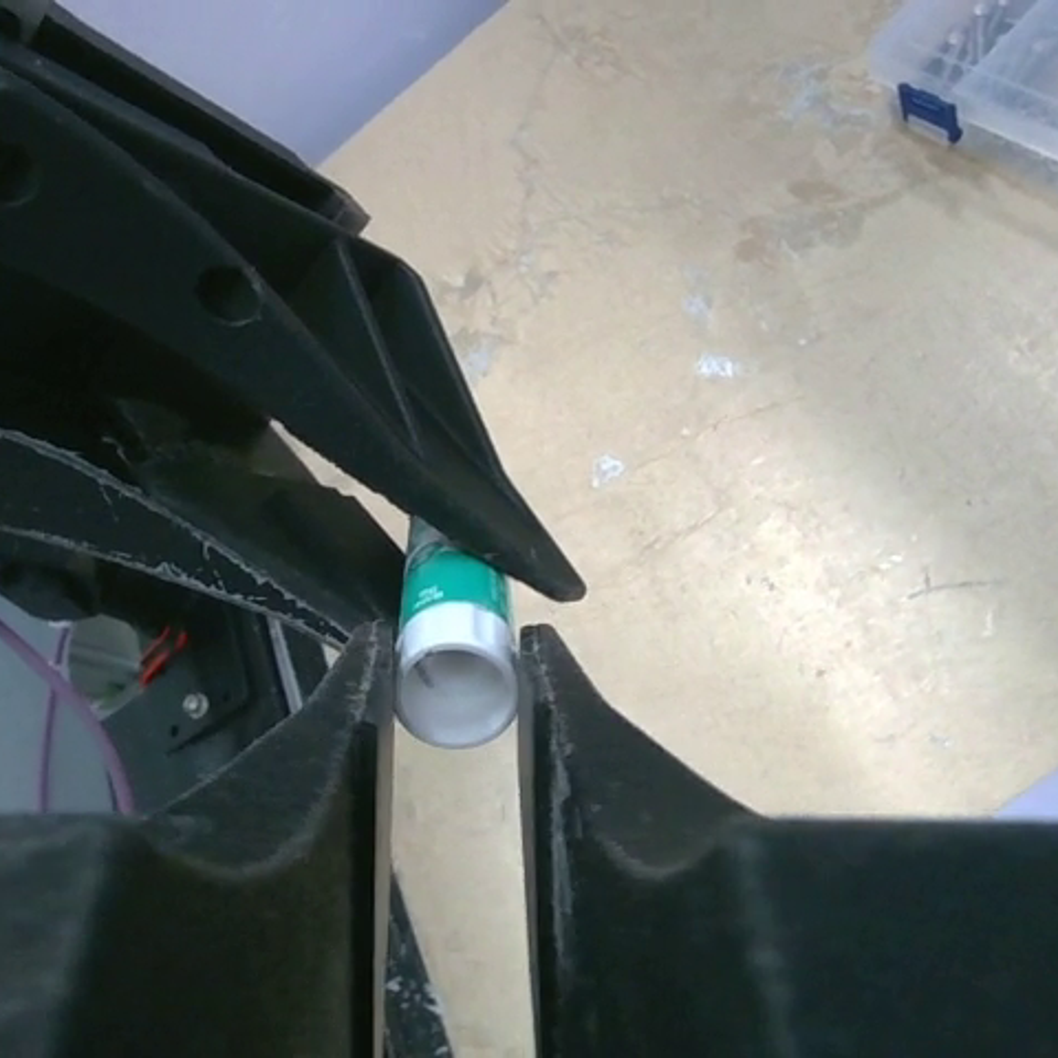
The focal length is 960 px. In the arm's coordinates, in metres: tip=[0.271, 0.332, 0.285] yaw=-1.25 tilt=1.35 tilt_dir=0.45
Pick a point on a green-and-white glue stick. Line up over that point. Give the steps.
Green-and-white glue stick: at (455, 596)
Spot straight below the gripper: (457, 711)
Gap right in the picture ~ 0.002 m
Gap up in the picture ~ 0.017 m
Picture right, in the arm's axes = (cos(yaw), sin(yaw)) = (cos(-1.25), sin(-1.25)) = (0.315, -0.949)
Picture up, in the arm's axes = (-sin(yaw), cos(yaw)) = (0.949, 0.315)
Move = gap right * picture right + gap up * picture up = 0.002 * (0.315, -0.949) + 0.017 * (0.949, 0.315) = (0.017, 0.003) m
Goal = tip + move = (0.271, 0.332) + (0.017, 0.003) = (0.288, 0.335) m
Distance to move = sqrt(0.017**2 + 0.003**2) = 0.017 m
Lined up already (within 0.02 m)? 0.017 < 0.02, so yes
